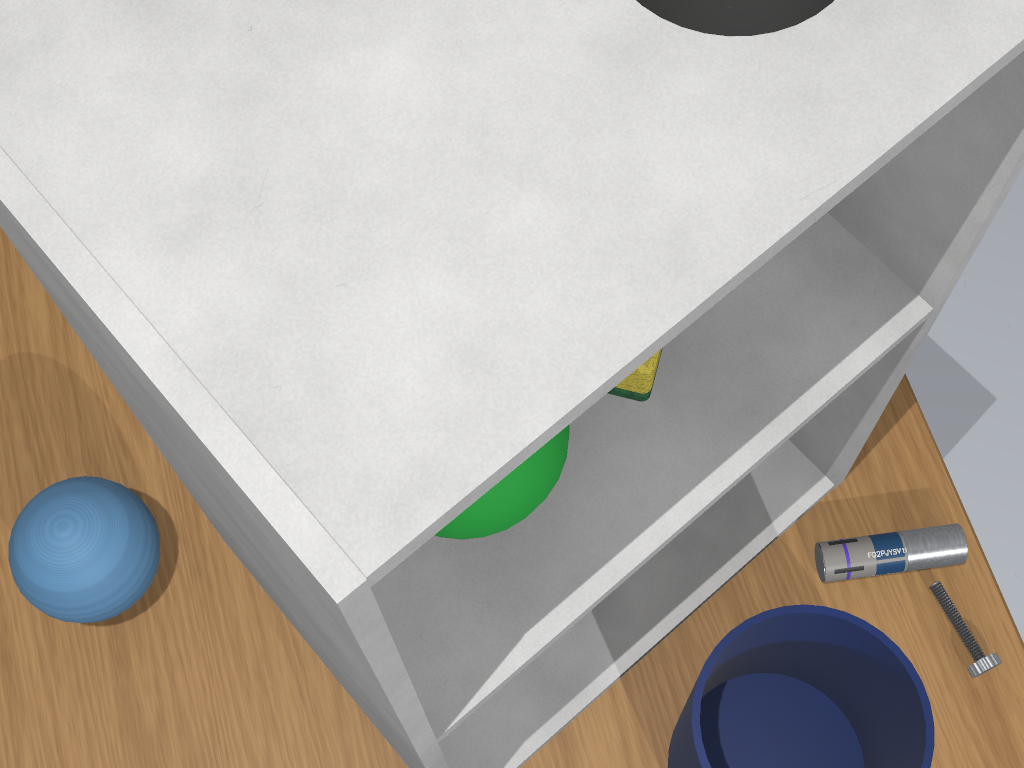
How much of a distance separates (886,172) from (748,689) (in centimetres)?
26.4

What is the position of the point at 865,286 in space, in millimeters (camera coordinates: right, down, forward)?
(123, -34, 498)

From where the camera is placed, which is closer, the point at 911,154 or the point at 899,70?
the point at 899,70

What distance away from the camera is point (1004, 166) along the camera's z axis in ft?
1.35

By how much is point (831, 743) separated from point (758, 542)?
0.306 feet

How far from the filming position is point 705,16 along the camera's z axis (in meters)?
0.31

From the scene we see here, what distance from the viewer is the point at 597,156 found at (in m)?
0.30

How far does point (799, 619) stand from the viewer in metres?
0.54

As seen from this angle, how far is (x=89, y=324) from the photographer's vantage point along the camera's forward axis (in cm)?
34.5

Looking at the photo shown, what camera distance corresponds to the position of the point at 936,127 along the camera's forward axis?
42.6cm

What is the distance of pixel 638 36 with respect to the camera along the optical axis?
1.041ft

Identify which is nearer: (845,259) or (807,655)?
(845,259)

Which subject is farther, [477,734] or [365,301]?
[477,734]

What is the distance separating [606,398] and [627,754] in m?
0.21

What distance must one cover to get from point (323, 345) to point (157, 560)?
0.37m

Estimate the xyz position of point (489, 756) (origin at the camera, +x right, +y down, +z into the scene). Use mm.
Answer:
(-10, 161, 619)

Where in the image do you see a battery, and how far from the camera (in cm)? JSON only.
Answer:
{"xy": [891, 552], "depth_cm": 63.9}

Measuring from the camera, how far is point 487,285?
294 millimetres
